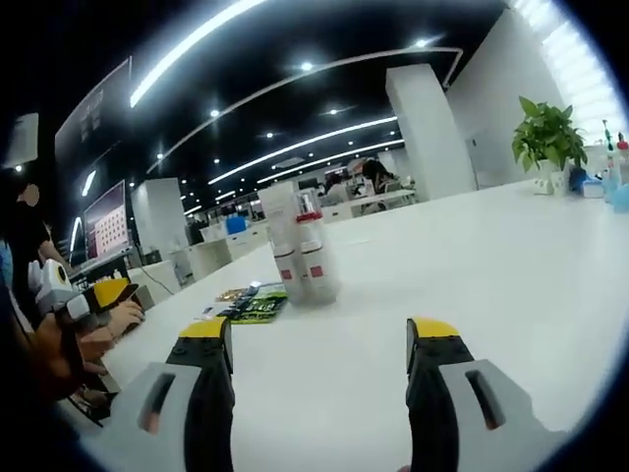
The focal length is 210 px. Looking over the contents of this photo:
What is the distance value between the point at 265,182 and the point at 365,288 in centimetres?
482.3

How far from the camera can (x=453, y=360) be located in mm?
61

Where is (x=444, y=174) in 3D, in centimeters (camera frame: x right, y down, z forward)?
(161.9, -73.4, 224.3)

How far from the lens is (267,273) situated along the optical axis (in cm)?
51.7

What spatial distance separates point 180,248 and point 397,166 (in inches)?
211.72

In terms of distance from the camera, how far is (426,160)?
91.26 inches

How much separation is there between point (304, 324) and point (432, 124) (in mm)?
2909

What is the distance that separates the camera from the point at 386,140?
14.795 feet

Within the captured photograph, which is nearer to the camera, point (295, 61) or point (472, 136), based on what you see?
point (295, 61)

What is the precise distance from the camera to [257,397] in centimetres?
14.1

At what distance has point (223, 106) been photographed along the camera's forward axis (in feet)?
8.650

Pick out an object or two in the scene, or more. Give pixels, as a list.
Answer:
- display screen (110, 212)
- wide white worktop (511, 286)

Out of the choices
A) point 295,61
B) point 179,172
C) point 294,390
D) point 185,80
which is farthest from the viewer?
point 179,172

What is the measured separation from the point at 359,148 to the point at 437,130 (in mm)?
2607

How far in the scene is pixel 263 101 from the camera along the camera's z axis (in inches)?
115.63

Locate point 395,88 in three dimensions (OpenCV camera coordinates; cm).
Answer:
(110.1, -205.1, 229.9)

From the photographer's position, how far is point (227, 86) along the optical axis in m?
2.212

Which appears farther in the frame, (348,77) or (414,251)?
(348,77)
